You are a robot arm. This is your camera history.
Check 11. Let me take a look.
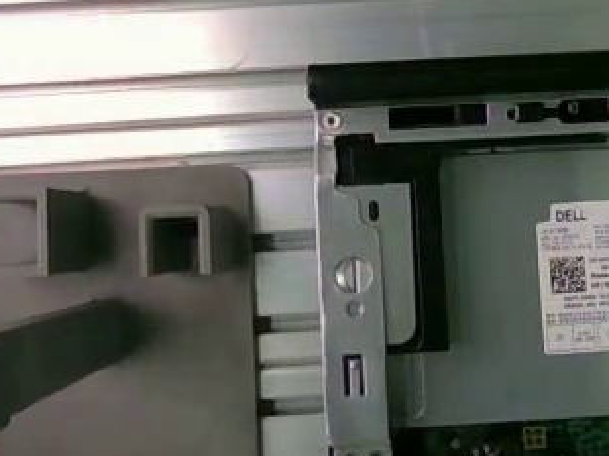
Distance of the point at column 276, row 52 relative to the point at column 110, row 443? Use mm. 202
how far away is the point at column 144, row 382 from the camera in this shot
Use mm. 385
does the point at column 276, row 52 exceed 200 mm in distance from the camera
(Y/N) Y
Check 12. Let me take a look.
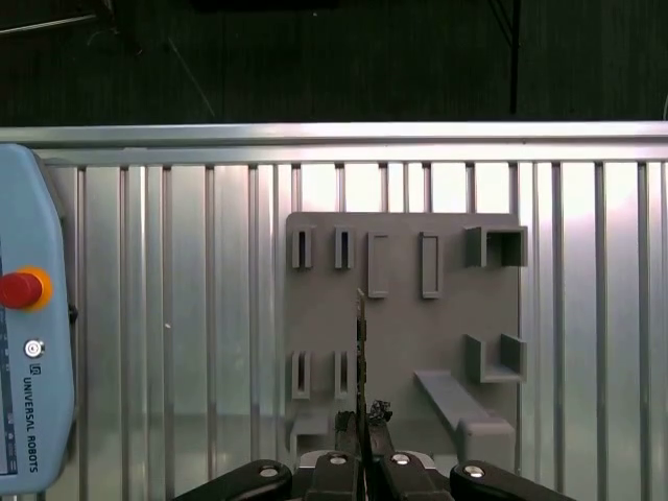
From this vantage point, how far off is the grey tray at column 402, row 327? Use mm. 367
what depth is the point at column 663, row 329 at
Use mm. 373
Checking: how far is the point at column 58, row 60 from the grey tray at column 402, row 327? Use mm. 1326
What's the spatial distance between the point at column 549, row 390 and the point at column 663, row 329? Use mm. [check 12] 118
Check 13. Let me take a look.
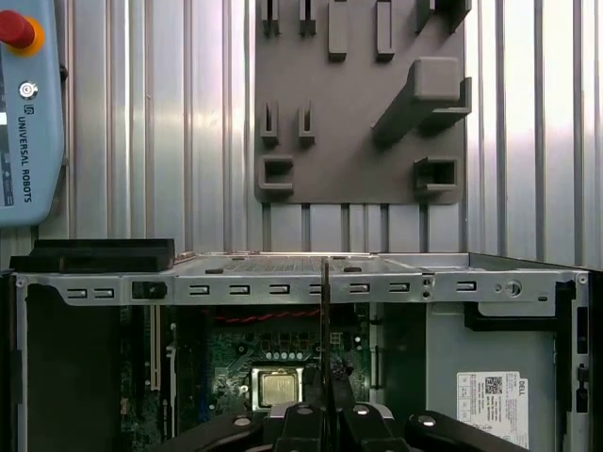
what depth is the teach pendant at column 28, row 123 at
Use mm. 339
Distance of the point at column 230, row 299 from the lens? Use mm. 205
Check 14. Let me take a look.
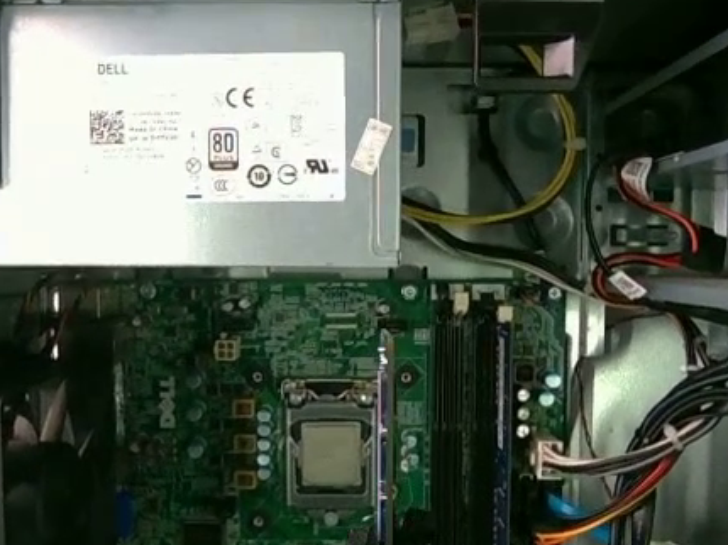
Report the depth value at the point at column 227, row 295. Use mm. 336
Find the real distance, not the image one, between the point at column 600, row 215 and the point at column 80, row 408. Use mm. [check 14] 260
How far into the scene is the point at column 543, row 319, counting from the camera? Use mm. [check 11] 215
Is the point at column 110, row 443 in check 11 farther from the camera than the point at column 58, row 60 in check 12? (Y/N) N
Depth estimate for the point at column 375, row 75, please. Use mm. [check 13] 366
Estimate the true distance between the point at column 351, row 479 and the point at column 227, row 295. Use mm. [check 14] 111
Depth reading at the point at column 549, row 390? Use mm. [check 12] 373
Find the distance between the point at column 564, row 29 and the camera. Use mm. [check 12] 1188
